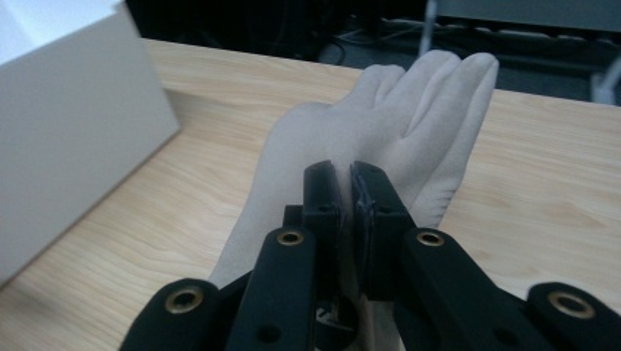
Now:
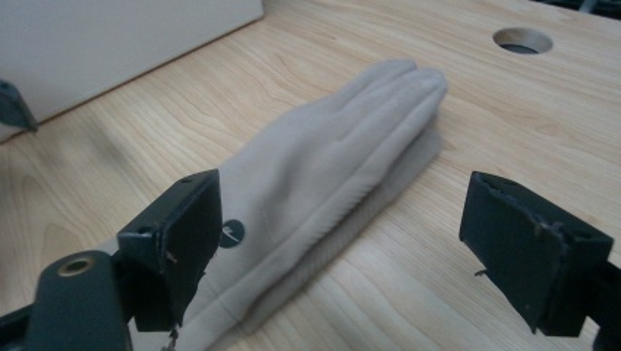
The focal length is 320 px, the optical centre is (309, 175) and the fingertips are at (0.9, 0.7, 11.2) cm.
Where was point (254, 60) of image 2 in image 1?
[187, 178]
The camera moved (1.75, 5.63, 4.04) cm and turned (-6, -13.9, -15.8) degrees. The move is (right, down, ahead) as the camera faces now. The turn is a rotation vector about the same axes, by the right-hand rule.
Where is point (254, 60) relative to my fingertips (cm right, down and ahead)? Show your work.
In image 1: (187, 178)
Lens distortion: small
Without the rotation = (187, 178) rotated by (6, 13.9, 15.8) degrees = (276, 124)
Shift in y = 124 − 60 = 64 px
Pixels from centre = 124 − 175 = -51 px
Depth = (focal length × move down − pixels from centre × move ahead) / shift = (320 × 5.63 − (-51) × 4.04) / 64 = (1801.6 − (-206.04)) / 64 = 2007.64 / 64 = 31.4 cm
Right of the camera = (x − centre x) × depth / focal length = (254 − 309) × 31.4 / 320 = -5.4 cm
Down from the camera = (y − centre y) × depth / focal length = (60 − 175) × 31.4 / 320 = -11.3 cm
From the fingertips = (right, down, depth) − fingertips = (-5.4, -11.3, 31.4) − (0.9, 0.7, 11.2) = (-6.3, -12.0, 20.2) cm
Between the fingers? no
